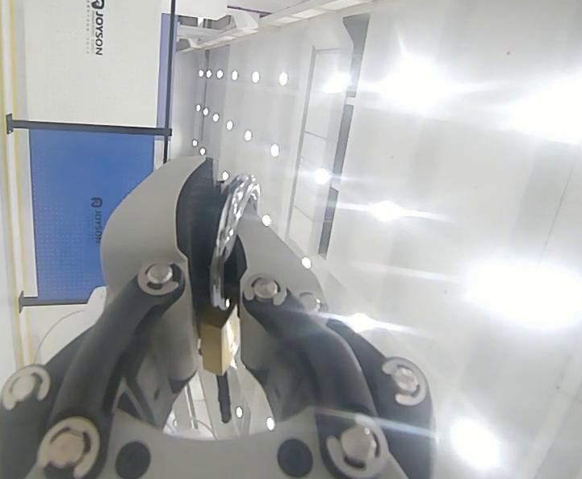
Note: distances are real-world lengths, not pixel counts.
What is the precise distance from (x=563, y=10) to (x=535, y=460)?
10.013 ft

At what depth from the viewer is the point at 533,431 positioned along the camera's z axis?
3.05 meters

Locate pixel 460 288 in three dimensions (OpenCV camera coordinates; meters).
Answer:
(1.425, 0.404, 3.567)

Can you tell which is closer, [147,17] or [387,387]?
[387,387]

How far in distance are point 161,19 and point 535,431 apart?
12.888 feet

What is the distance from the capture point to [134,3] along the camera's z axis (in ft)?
7.67

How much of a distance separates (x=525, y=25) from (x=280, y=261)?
3.52 m

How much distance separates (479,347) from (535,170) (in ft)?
4.80

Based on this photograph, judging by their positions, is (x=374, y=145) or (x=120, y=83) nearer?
(x=120, y=83)

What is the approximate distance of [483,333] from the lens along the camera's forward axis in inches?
133.56

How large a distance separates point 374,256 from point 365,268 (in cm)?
24.5

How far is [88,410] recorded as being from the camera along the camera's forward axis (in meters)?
0.07

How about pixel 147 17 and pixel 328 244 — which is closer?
pixel 147 17

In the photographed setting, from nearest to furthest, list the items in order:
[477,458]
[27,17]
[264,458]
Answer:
[264,458] → [27,17] → [477,458]

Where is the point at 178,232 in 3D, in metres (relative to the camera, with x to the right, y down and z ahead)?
(-0.033, -0.002, 0.111)

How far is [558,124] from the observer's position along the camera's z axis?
2686mm

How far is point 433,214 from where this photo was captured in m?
3.79

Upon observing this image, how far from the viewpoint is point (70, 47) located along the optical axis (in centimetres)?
232.3

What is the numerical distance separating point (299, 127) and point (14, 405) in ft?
20.75

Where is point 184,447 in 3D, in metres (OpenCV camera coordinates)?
(-0.018, 0.036, 0.067)

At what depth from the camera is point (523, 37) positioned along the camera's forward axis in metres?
2.82

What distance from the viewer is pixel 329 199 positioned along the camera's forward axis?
18.264 feet

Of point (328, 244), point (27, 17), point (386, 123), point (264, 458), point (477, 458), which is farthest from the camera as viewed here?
point (328, 244)
